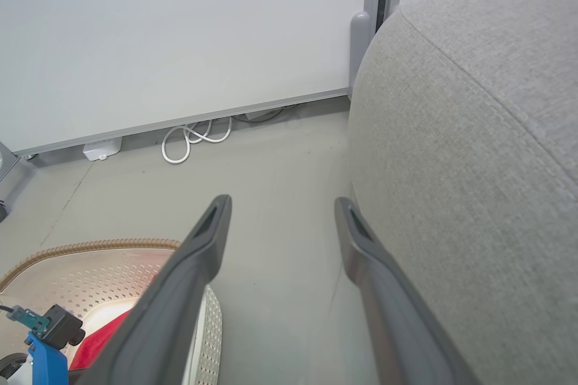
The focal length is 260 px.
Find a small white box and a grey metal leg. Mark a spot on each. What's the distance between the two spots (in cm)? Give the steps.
Small white box: at (97, 150), depth ~ 71.5 cm
Grey metal leg: at (2, 159), depth ~ 65.7 cm
Offset across the image ~ 23.0 cm
Depth offset = 71.5 - 65.7 = 5.8 cm
Straight-line distance = sqrt(offset across the image**2 + depth offset**2) = sqrt(23.0**2 + 5.8**2) = 23.7 cm
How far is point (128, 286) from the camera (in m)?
0.400
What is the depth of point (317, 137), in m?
0.657
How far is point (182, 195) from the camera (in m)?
0.594
